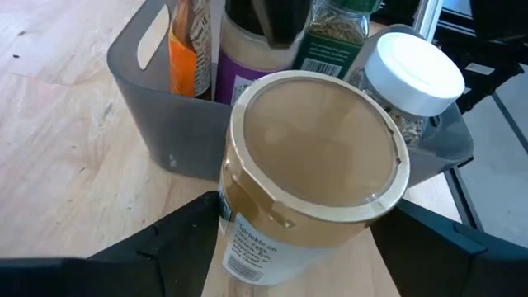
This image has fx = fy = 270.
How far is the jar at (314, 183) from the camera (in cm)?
7.9
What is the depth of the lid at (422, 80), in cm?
11.9
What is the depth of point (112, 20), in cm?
26.4
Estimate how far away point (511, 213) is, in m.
1.35
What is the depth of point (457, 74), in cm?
12.5
